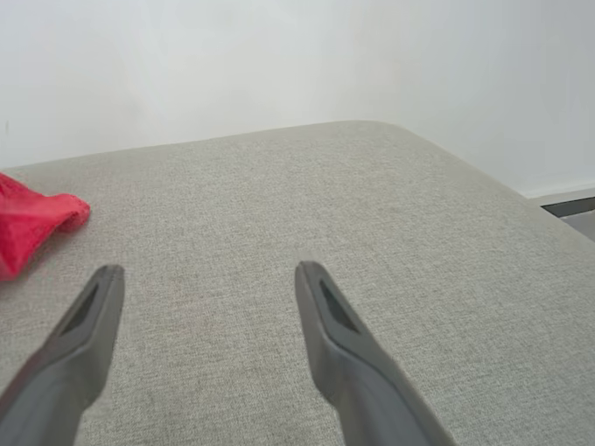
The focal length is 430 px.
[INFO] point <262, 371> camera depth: 21.1 cm.
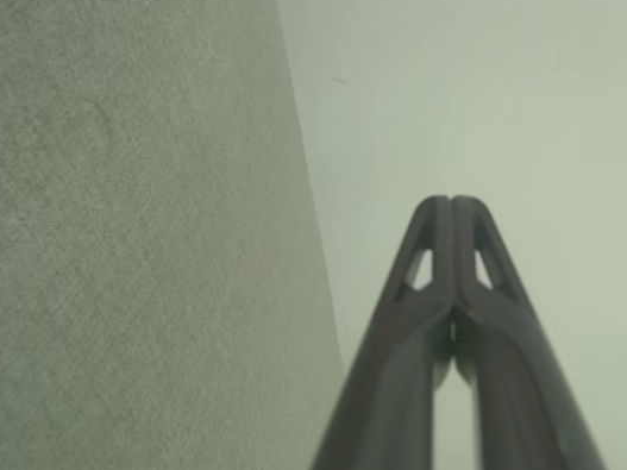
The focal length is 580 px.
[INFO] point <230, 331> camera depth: 34.0 cm.
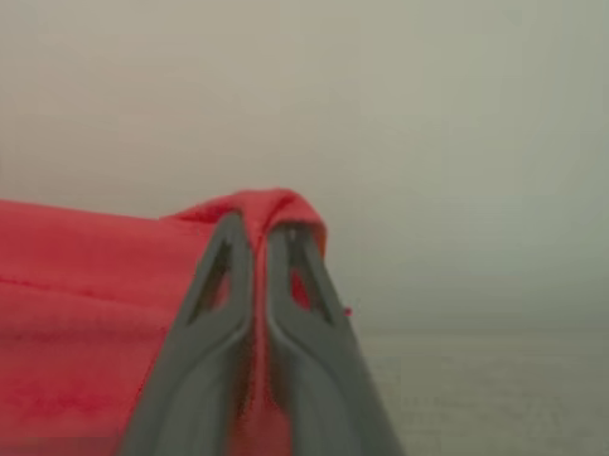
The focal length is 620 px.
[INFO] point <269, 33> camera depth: 32.0 cm.
